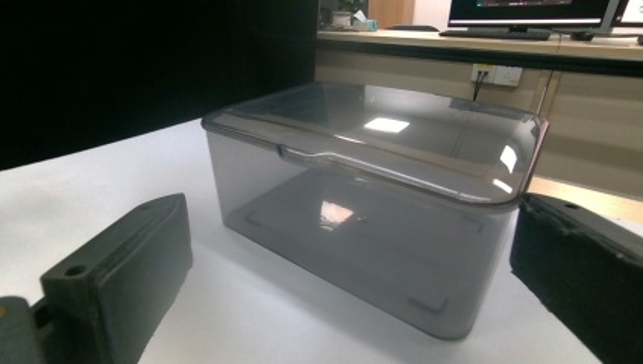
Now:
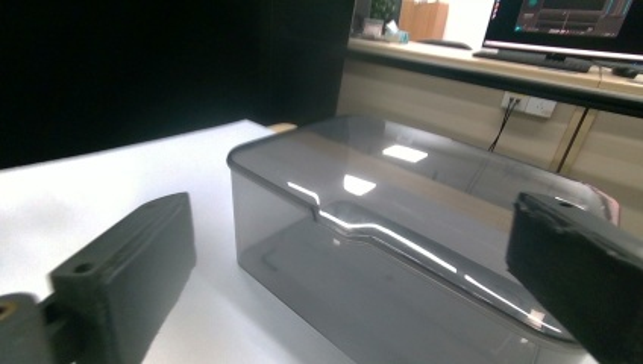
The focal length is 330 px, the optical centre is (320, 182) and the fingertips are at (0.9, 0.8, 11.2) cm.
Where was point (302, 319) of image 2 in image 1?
[287, 262]
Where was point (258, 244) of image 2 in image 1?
[242, 208]
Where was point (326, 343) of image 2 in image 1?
[311, 277]
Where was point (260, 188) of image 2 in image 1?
[234, 142]
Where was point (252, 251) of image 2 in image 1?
[236, 213]
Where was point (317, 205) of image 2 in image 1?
[285, 144]
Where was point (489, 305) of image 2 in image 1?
[433, 193]
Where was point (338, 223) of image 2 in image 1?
[302, 154]
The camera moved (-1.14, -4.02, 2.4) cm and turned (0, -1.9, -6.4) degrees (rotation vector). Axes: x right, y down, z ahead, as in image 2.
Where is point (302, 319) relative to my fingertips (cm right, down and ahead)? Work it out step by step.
In image 1: (287, 262)
Lens distortion: small
Without the rotation = (287, 262) rotated by (0, 1.9, 6.4) degrees = (289, 258)
Shift in y = 258 - 319 = -61 px
Pixels from centre = 258 - 182 = 76 px
Depth = (focal length * move down - pixels from centre * move ahead) / shift = (330 * (-4.02) - 76 * 2.4) / (-61) = (-1326.6 - 182.4) / (-61) = -1509 / (-61) = 24.7 cm
Right of the camera = (x - centre x) * depth / focal length = (302 - 320) * 24.7 / 330 = -1.3 cm
Down from the camera = (y - centre y) * depth / focal length = (319 - 182) * 24.7 / 330 = 10.3 cm
Offset = (right, down, depth) - fingertips = (-1.3, 10.3, 24.7) - (0.9, 0.8, 11.2) = (-2.2, 9.5, 13.5) cm
Between the fingers? no
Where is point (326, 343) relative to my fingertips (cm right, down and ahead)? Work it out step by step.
In image 1: (311, 277)
Lens distortion: small
Without the rotation = (311, 277) rotated by (0, 1.9, 6.4) degrees = (311, 276)
Shift in y = 276 - 343 = -67 px
Pixels from centre = 276 - 182 = 94 px
Depth = (focal length * move down - pixels from centre * move ahead) / shift = (330 * (-4.02) - 94 * 2.4) / (-67) = (-1326.6 - 225.6) / (-67) = -1552.2 / (-67) = 23.2 cm
Right of the camera ≈ 0.5 cm
Down from the camera ≈ 11.5 cm
Offset = (right, down, depth) - fingertips = (0.5, 11.5, 23.2) - (0.9, 0.8, 11.2) = (-0.4, 10.7, 12.0) cm
Between the fingers? no
